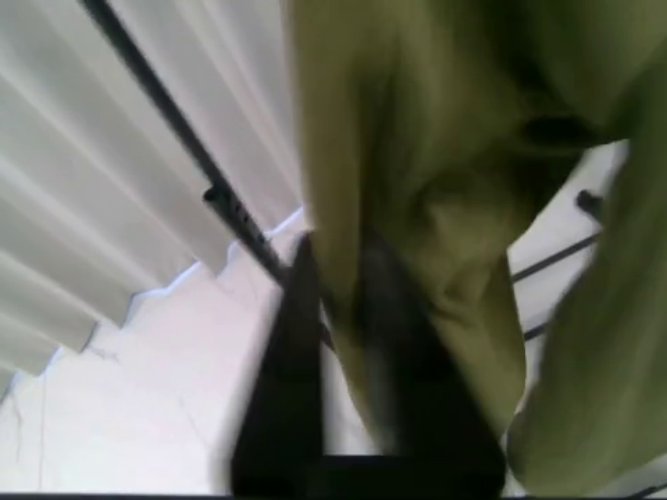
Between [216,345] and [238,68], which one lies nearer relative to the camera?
[238,68]

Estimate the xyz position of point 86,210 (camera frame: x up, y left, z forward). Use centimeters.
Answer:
(10.3, 64.2, 112.1)

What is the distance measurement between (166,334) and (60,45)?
832mm

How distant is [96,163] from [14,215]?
0.837 ft

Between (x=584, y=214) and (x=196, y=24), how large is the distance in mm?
1068

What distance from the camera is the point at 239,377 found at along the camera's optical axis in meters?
1.20

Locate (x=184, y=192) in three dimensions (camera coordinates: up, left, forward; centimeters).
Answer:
(16.3, 42.3, 124.6)

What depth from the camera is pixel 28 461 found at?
1.24m

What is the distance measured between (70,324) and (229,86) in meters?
0.87

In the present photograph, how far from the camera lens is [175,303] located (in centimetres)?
140.6

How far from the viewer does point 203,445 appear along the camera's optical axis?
3.709 feet

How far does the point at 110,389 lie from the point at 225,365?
38.6 cm

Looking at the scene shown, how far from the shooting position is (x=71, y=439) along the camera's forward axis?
1.24 metres

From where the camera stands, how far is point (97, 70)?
957mm

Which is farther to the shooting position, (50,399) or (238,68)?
(50,399)

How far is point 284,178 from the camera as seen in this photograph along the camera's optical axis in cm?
136.5

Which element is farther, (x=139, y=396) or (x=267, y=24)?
(x=139, y=396)

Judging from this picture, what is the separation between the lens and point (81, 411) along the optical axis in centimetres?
128.2

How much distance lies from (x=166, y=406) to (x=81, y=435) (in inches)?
11.13

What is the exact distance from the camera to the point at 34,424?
1.30 metres

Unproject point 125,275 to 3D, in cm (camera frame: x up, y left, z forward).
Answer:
(-8.0, 64.1, 133.9)
